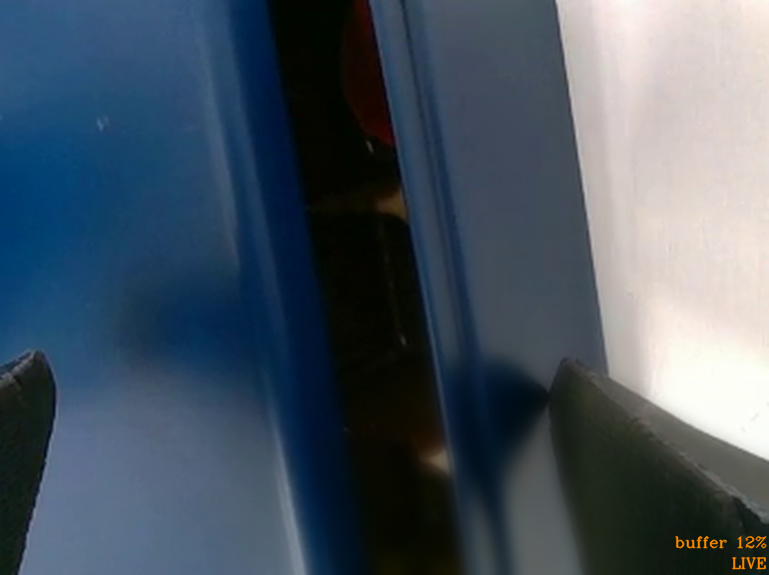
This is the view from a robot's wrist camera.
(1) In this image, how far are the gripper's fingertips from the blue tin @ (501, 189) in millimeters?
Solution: Approx. 47 millimeters
